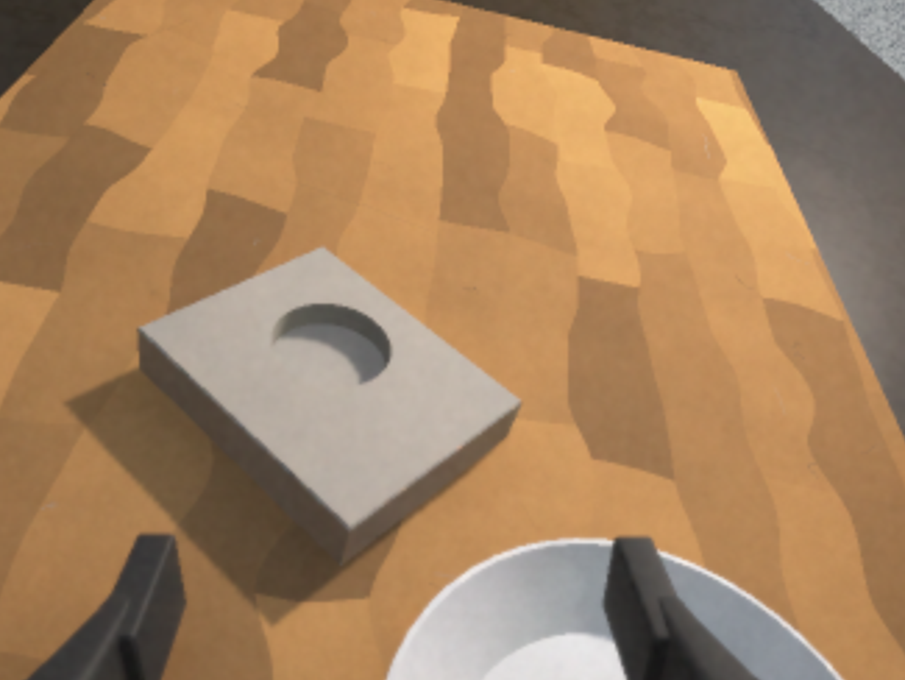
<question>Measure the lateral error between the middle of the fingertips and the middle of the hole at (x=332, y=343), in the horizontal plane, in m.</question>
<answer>0.07 meters</answer>
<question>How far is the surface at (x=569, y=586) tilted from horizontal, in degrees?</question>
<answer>40°</answer>
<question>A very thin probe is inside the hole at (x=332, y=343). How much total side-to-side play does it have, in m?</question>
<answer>0.03 meters</answer>
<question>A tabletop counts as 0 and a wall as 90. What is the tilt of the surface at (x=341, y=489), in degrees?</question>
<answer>0°</answer>
